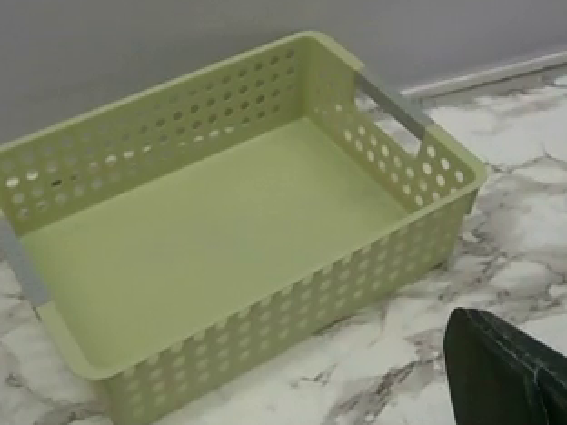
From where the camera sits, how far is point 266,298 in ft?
1.502

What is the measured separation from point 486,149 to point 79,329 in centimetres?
35.9

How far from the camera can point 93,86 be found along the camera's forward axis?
60.0 cm

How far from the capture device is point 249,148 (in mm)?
655

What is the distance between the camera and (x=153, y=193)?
0.617 m

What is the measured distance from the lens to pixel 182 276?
56.2 centimetres

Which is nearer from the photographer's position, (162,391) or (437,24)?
(162,391)

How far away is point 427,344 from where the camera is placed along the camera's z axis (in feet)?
1.735

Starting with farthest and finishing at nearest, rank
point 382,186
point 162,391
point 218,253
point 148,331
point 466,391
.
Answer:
point 382,186
point 218,253
point 148,331
point 162,391
point 466,391

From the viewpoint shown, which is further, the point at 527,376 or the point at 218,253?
the point at 218,253

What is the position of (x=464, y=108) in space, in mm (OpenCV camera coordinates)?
(158, -91, 699)

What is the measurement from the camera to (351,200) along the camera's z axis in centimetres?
61.5

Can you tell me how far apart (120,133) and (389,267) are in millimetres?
220

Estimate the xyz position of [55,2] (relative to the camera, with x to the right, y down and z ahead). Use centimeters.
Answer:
(-15.8, -14.5, 54.2)

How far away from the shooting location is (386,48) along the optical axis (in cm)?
68.3

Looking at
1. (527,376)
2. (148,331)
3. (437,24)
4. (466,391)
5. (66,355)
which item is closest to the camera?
(527,376)

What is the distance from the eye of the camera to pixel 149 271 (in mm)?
566

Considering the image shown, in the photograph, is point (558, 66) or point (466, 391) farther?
point (558, 66)

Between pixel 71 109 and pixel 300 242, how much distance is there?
20.6cm

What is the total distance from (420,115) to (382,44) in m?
0.137

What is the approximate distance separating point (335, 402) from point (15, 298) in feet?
0.778

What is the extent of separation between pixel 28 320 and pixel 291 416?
196 millimetres

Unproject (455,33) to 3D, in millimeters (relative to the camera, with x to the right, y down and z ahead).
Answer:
(150, -156, 699)
